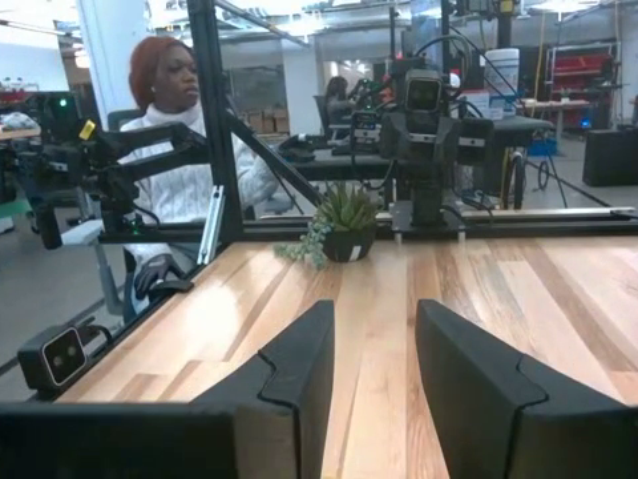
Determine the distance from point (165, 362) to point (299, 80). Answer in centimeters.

about 421.9 centimeters

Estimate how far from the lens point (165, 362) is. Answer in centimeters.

about 44.7 centimeters

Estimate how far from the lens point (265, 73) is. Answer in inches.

about 169.8 inches

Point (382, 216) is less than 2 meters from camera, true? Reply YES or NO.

YES

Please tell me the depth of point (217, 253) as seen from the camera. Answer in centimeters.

about 75.9 centimeters

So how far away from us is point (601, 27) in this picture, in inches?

about 164.8 inches

